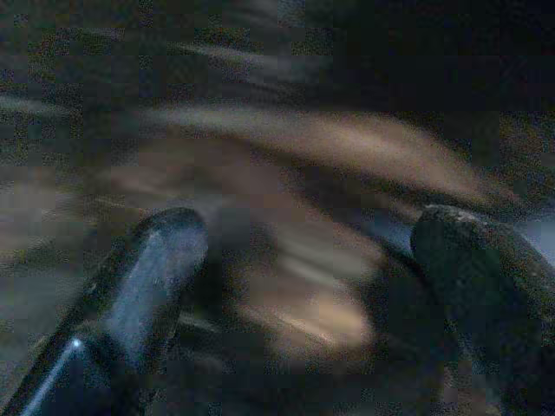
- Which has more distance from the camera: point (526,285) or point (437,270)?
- point (437,270)
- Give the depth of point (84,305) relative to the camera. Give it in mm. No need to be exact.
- 61 mm
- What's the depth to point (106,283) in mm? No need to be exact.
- 65 mm
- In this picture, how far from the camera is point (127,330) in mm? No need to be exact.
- 64 mm
